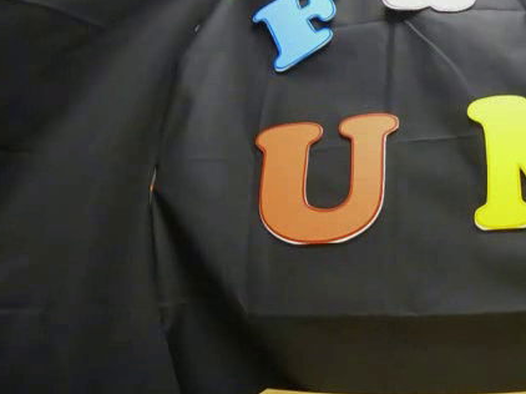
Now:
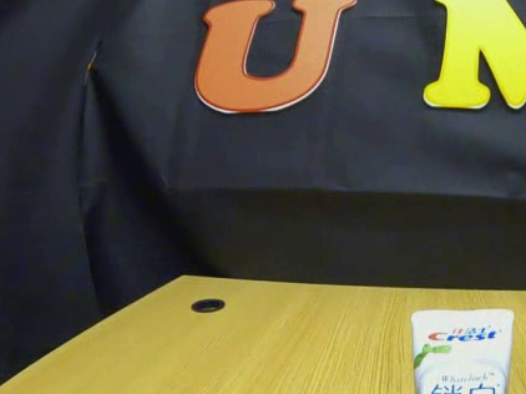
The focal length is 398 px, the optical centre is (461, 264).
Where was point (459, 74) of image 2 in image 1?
[504, 195]
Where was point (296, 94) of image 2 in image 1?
[358, 225]
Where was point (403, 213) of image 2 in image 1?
[469, 328]
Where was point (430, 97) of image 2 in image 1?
[481, 221]
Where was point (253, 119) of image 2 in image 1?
[322, 250]
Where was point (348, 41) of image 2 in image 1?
[397, 168]
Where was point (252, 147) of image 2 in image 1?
[324, 274]
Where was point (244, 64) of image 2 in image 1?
[304, 194]
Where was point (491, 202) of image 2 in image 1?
out of view
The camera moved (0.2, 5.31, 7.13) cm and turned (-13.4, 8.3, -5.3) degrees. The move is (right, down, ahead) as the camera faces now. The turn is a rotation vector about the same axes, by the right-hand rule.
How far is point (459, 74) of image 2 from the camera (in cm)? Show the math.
In image 1: (504, 195)
Lens distortion: too large to triangulate
Depth by eye ≈ 58.4 cm
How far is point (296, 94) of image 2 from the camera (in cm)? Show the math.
In image 1: (358, 225)
Lens distortion: too large to triangulate
Depth by eye ≈ 55.3 cm
